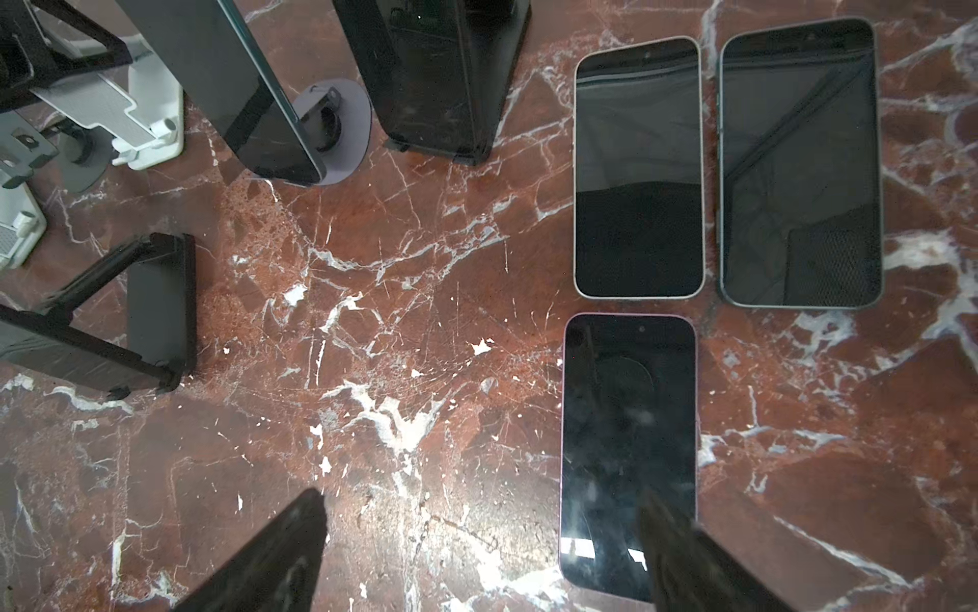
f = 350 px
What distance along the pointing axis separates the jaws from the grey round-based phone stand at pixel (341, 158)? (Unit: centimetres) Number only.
23.4
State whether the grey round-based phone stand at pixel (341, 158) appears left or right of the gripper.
left
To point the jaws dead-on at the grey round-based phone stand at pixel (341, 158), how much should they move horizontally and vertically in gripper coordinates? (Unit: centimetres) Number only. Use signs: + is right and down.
-10.3, -6.4
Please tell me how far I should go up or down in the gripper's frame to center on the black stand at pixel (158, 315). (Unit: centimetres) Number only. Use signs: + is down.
5.2
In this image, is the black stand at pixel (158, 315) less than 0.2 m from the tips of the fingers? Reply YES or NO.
NO
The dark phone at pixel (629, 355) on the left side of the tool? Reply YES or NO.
NO
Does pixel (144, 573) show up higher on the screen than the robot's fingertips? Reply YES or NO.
NO
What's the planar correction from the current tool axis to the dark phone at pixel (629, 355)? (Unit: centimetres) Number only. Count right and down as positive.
9.1, 2.5
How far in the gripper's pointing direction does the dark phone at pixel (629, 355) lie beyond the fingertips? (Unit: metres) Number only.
0.104
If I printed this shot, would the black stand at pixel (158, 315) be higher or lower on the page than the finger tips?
higher
